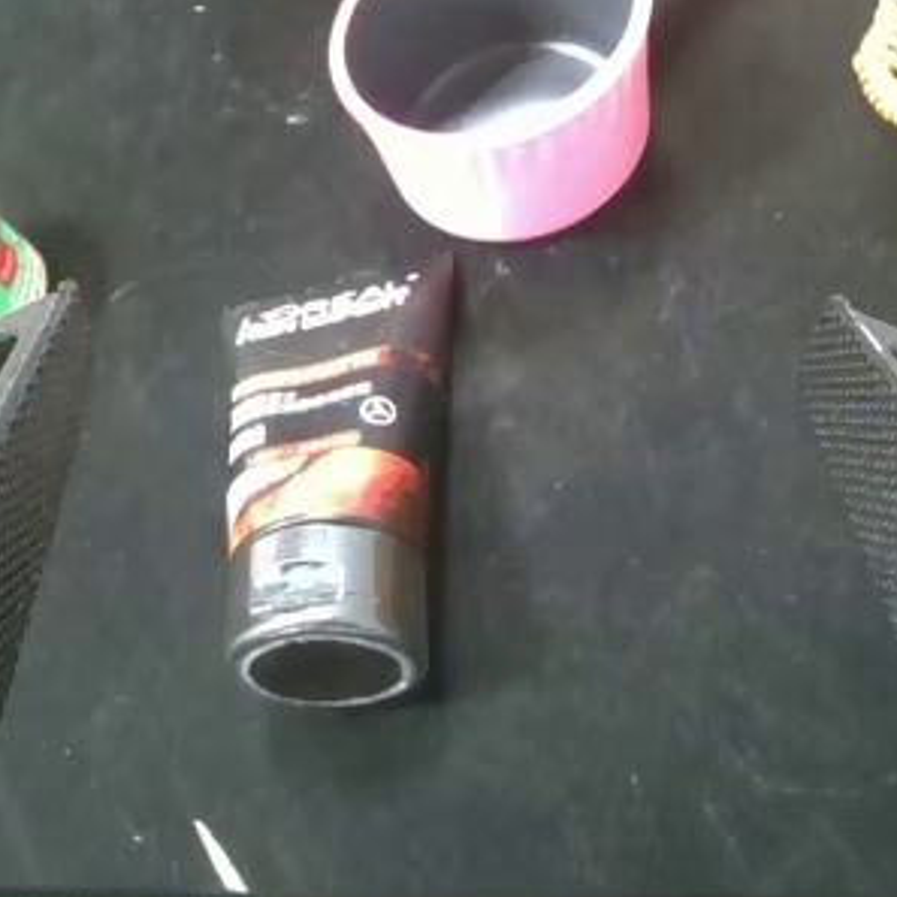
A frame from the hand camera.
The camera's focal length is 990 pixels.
Which way, right or left in the image, would the tube be shoved if the pink cup were pushed straight into it? left
Putting the tube into the spot the pink cup currently occupies means moving it which way in the image, right or left? right
